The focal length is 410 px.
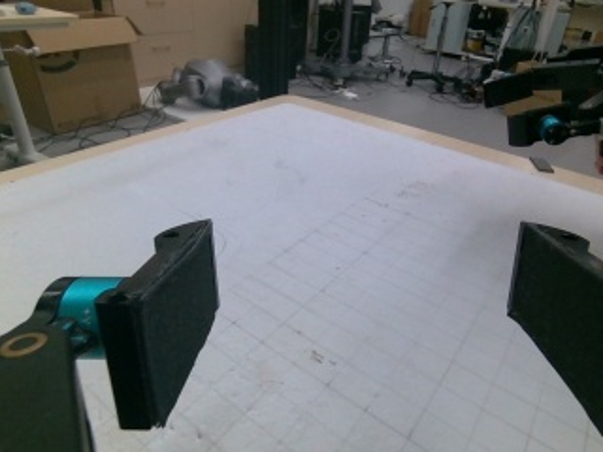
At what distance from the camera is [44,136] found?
7.178 ft

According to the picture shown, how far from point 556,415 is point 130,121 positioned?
259.4cm

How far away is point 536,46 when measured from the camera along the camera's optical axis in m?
3.364

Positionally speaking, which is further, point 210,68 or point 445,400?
point 210,68

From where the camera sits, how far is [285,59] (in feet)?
4.825

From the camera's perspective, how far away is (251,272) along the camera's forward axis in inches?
11.68

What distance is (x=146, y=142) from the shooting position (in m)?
0.490

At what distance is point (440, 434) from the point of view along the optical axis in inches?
7.78

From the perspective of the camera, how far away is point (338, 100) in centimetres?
315.0

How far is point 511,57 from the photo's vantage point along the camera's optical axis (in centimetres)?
332.0

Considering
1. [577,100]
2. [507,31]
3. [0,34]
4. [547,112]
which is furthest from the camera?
[507,31]

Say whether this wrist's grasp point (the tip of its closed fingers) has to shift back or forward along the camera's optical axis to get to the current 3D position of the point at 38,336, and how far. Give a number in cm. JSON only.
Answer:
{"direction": "back", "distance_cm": 4.8}

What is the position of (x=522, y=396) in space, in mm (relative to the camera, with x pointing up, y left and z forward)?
(-94, -121, 216)

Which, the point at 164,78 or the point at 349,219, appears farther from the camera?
the point at 164,78

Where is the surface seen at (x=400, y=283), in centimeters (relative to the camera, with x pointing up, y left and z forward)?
(-4.2, -7.2, 29.3)

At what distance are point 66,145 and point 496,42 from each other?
137.63 inches

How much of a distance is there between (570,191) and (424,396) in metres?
0.350

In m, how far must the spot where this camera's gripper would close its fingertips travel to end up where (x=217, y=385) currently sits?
0.143

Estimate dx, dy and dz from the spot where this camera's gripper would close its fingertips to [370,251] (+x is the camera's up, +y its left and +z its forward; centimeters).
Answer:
(-1.3, -3.9, 21.2)

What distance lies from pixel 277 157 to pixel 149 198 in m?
0.155

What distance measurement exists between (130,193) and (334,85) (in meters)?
3.369

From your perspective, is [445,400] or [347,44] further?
[347,44]

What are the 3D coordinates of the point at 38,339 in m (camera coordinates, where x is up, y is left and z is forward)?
(-0.017, 0.040, 0.064)

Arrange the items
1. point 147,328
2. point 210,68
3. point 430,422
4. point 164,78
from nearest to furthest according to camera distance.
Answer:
point 147,328
point 430,422
point 210,68
point 164,78

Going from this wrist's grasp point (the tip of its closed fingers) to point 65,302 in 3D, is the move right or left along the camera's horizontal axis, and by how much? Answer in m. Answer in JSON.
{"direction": "left", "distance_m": 0.060}

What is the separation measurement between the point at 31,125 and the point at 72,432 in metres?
2.700

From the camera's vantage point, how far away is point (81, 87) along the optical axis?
221.8 centimetres
